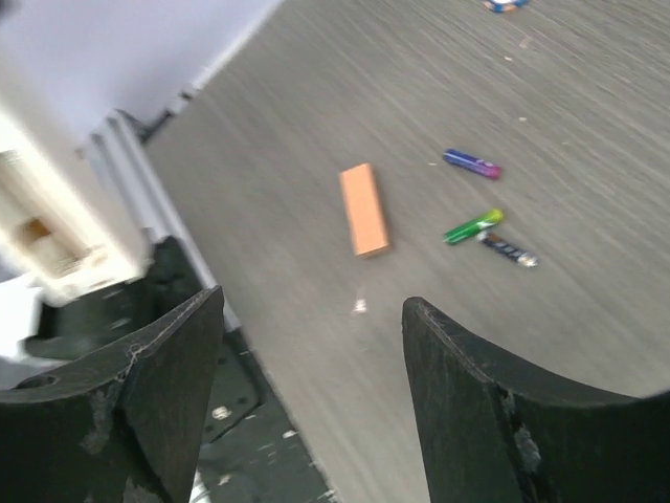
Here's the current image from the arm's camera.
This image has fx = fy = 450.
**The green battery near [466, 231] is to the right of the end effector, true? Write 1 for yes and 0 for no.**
1

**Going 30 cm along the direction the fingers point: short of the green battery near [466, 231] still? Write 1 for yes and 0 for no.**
0

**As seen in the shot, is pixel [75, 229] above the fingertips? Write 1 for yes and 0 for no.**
1

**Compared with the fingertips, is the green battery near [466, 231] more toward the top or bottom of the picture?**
top

